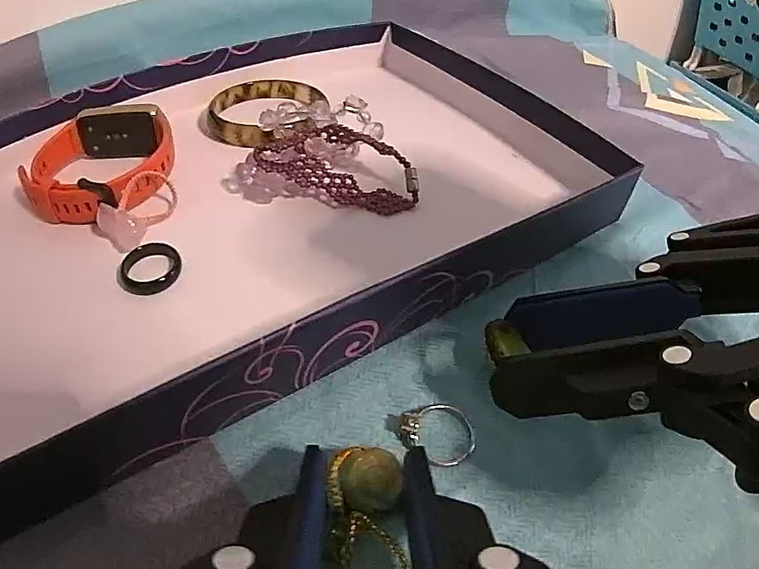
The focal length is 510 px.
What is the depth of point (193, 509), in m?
0.118
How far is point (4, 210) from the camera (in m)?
0.181
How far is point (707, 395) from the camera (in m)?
0.090
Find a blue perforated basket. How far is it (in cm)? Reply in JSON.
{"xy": [731, 27], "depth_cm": 55.9}
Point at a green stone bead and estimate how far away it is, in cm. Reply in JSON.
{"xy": [368, 475], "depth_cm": 11.9}
